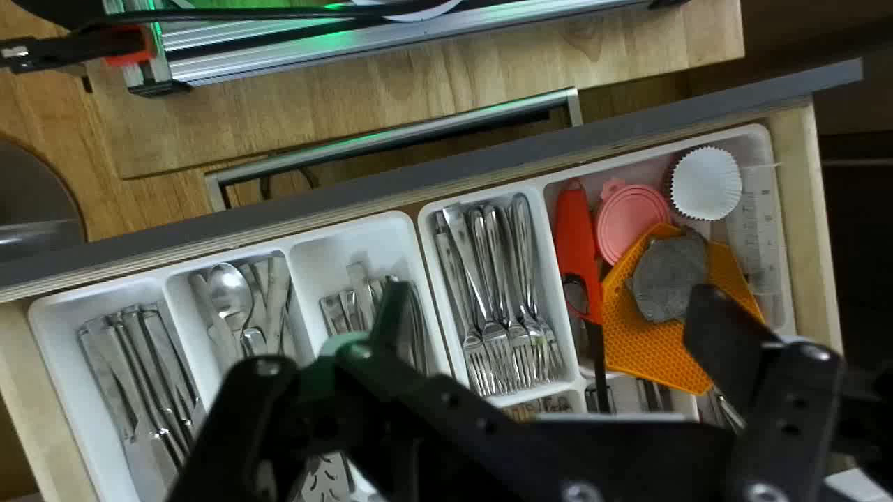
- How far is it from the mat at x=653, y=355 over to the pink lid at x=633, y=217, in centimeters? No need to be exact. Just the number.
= 15
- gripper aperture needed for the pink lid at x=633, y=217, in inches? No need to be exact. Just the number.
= 3
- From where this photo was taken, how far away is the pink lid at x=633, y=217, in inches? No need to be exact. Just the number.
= 21
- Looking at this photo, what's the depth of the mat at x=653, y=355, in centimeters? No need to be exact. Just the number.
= 54
